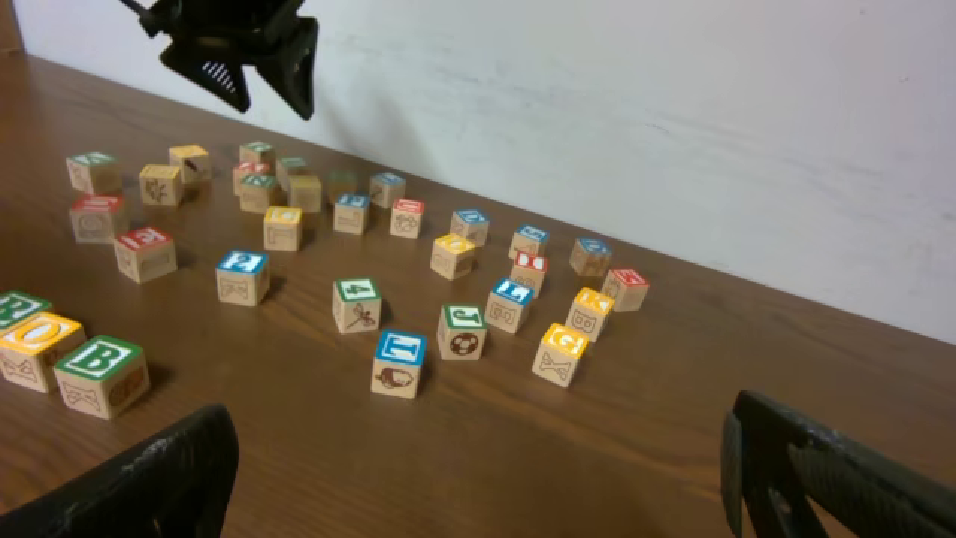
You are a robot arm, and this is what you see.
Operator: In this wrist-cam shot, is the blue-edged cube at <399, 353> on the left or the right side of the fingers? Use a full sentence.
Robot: The blue-edged cube at <399, 353> lies to the gripper's left.
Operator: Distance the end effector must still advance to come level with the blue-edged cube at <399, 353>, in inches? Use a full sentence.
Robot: In the pointing direction, the distance still to close between the jaws and the blue-edged cube at <399, 353> is 7.5 inches.
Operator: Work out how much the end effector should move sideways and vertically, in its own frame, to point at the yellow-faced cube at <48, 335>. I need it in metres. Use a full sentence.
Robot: The alignment correction needed for the yellow-faced cube at <48, 335> in the gripper's own frame is 0.243 metres to the left and 0.078 metres down.
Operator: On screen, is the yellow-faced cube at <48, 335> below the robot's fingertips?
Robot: No.
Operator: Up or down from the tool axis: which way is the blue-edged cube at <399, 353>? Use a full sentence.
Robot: In the gripper's own frame, pointing straight at the blue-edged cube at <399, 353> requires the gripper to move down.
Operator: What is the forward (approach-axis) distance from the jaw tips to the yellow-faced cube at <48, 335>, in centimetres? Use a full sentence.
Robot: The forward offset of the yellow-faced cube at <48, 335> from the gripper's fingertips along the approach axis is 15.9 centimetres.
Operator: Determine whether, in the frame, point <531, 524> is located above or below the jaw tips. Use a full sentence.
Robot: In the frame, point <531, 524> is below the jaw tips.
